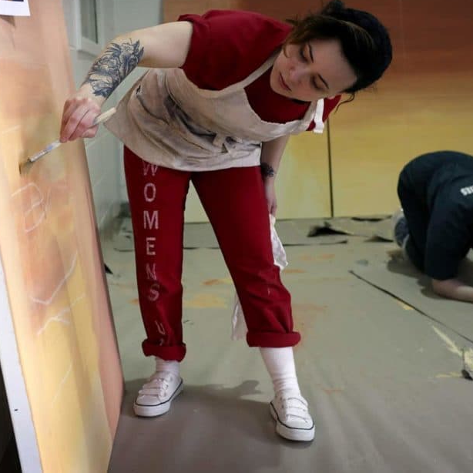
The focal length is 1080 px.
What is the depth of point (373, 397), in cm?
293.5
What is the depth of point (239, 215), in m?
2.780
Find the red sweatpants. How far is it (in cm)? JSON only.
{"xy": [233, 239], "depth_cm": 278.8}
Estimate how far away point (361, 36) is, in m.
2.419
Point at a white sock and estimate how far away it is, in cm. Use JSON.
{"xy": [281, 369], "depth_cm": 282.9}
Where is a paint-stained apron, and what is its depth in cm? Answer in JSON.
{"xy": [198, 122], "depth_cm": 273.0}
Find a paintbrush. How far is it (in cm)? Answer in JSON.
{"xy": [58, 143], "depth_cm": 225.4}
